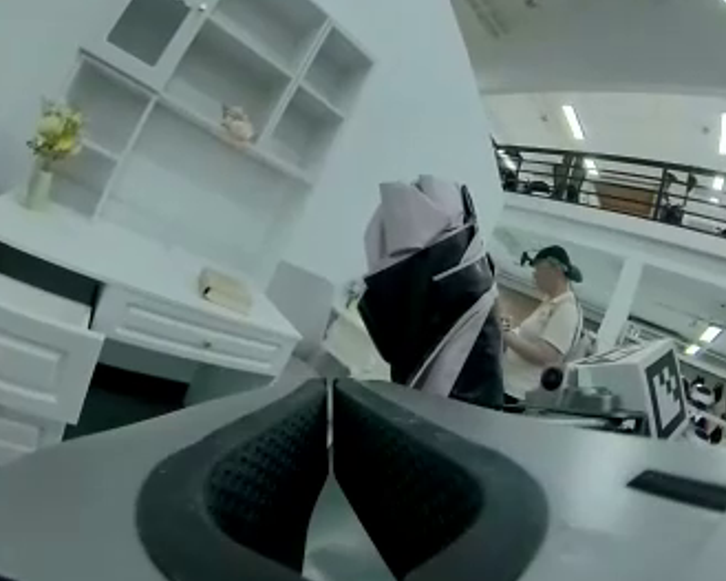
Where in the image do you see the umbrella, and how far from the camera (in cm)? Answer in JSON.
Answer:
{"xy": [431, 294], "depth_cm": 17.3}

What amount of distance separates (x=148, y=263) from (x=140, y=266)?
2.63 inches

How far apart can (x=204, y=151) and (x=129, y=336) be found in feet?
2.91

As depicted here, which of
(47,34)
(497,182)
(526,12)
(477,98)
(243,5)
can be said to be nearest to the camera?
(47,34)

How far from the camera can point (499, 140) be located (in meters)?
5.91

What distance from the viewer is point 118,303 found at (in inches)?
29.86

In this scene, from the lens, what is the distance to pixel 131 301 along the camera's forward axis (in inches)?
30.64

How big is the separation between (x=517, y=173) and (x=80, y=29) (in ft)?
19.15

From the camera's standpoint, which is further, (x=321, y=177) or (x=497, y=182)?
(x=497, y=182)

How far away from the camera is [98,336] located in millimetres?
532

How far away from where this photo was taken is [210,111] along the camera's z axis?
3.955ft

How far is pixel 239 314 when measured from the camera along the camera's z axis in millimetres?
1050

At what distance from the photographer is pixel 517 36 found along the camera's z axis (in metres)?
4.36

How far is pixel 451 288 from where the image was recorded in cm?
17.6

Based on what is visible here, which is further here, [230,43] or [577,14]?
[577,14]

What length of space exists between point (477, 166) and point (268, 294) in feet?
6.19

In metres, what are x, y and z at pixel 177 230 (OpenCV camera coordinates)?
(-0.829, -0.245, 1.338)

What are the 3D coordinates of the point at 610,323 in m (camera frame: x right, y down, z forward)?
(2.900, 0.490, 3.568)
